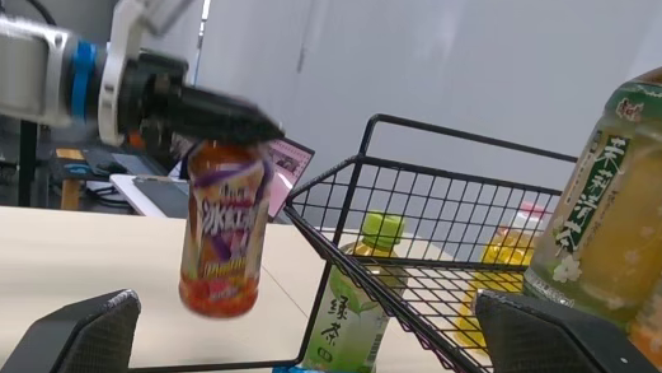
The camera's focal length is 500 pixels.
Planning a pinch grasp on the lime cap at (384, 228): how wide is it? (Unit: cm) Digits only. 2.9
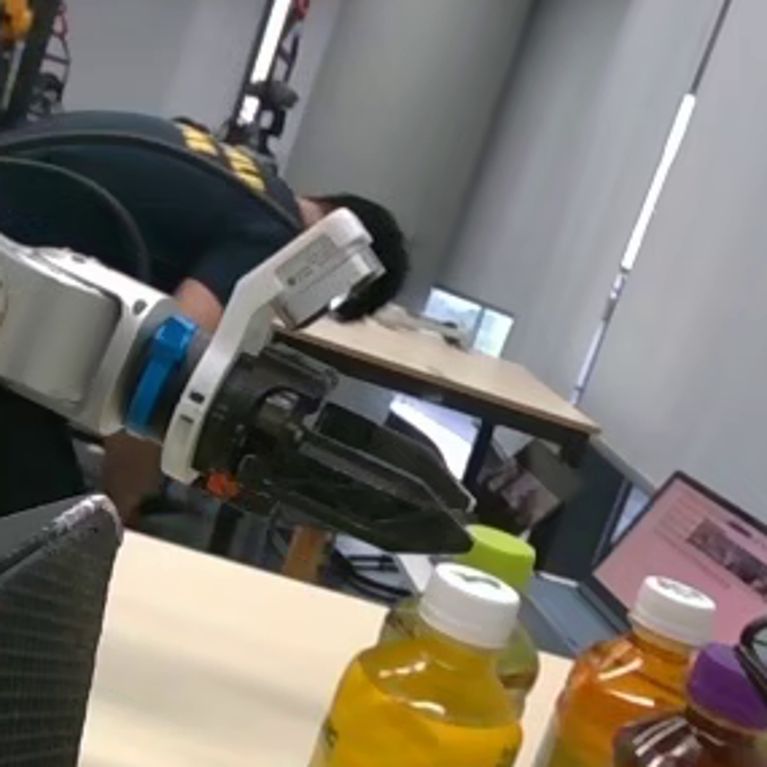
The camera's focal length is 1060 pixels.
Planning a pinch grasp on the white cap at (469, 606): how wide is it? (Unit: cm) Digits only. 3.0
